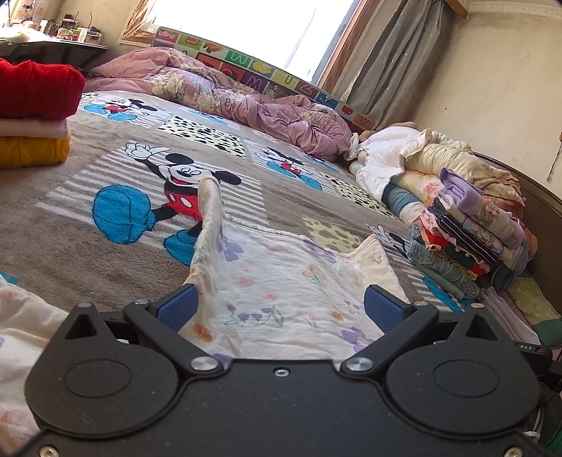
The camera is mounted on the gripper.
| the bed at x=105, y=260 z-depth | 0.188 m |
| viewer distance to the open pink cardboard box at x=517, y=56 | No open pink cardboard box in view |
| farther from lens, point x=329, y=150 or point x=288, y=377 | Point x=329, y=150 |
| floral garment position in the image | x=281, y=291 |
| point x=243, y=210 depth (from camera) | 0.403 m |
